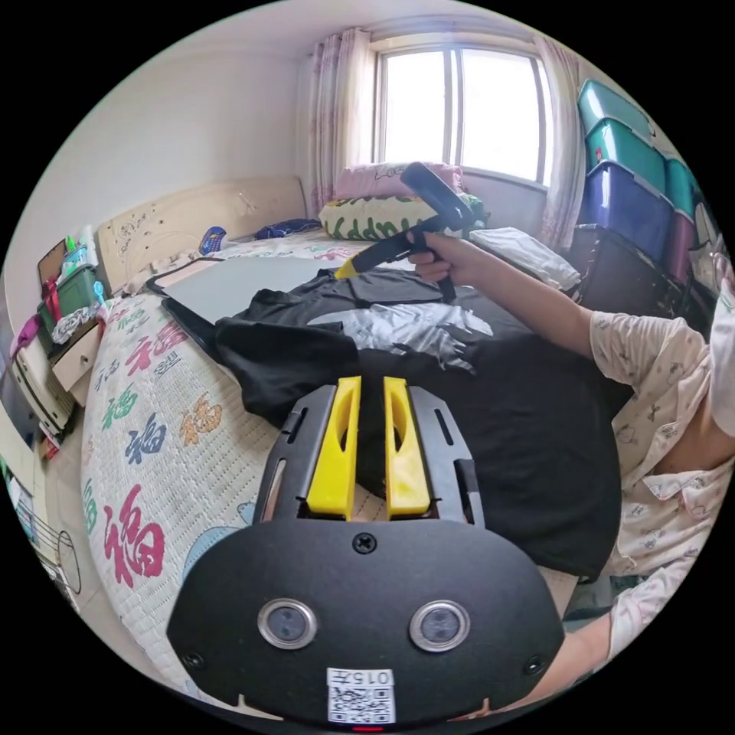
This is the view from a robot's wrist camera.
Operator: Depth to the point at x=483, y=319, please. In centimeters, please.
Robot: roughly 43.5 centimeters
Operator: Depth to the point at x=399, y=337, please. In centimeters, please.
Robot: roughly 37.4 centimeters
Operator: Depth to the point at x=245, y=227, please. In centimeters, please.
Robot: roughly 175.1 centimeters
